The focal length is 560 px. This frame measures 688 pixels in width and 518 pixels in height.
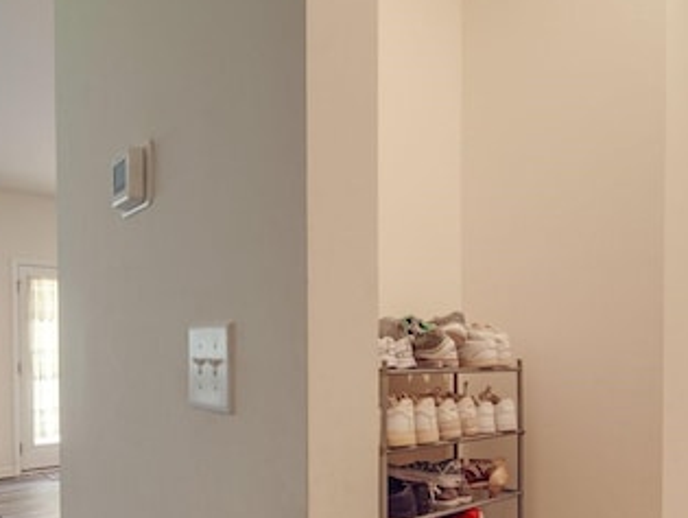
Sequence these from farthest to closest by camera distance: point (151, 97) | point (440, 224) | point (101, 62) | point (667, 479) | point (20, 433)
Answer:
point (20, 433)
point (440, 224)
point (667, 479)
point (101, 62)
point (151, 97)

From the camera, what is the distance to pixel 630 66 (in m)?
1.67

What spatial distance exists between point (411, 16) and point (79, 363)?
142cm

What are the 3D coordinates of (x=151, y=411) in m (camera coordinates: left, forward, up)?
(0.35, 0.95, -0.28)

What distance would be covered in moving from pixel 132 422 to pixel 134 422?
0.01 m

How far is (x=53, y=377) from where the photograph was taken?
5.16 metres

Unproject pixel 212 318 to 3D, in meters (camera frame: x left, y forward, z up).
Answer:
(0.20, 0.81, -0.09)

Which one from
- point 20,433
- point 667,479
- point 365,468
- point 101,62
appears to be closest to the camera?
point 365,468

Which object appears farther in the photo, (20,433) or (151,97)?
(20,433)

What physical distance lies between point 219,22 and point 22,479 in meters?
5.16

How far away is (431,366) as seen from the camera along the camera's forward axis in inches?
57.7

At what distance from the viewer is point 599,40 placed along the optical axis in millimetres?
1731

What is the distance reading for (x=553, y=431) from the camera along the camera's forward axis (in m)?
1.67

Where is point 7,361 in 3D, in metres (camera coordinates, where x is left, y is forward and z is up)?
(3.12, 4.79, -0.95)

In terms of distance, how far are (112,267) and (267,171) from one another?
552mm

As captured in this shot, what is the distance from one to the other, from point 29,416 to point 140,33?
16.3ft

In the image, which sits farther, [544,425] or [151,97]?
[544,425]

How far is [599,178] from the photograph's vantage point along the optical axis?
1674 mm

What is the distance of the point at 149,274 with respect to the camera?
98 centimetres

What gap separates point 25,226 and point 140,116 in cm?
479

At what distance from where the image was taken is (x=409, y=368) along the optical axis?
1.38 metres

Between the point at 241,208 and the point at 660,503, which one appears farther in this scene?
the point at 660,503

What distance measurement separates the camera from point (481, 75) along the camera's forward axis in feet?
6.55
